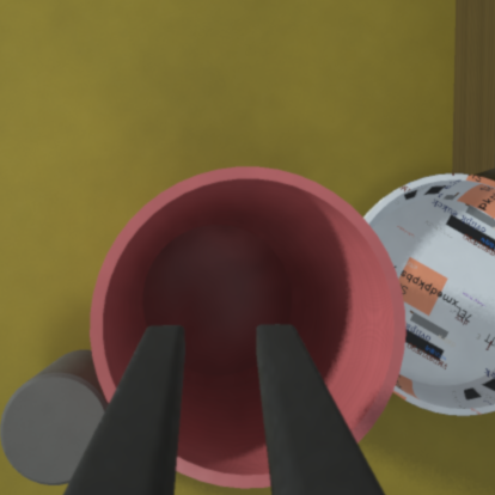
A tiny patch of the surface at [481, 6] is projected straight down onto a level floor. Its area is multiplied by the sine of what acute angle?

0 deg

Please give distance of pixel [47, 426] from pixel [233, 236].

11.4 cm

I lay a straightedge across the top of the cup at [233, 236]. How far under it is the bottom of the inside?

11.5 cm

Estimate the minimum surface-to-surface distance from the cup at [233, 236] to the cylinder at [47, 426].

1.6 cm

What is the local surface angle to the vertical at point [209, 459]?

0 deg

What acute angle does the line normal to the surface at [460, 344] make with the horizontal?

90 deg

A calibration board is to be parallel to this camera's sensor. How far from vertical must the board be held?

82 deg

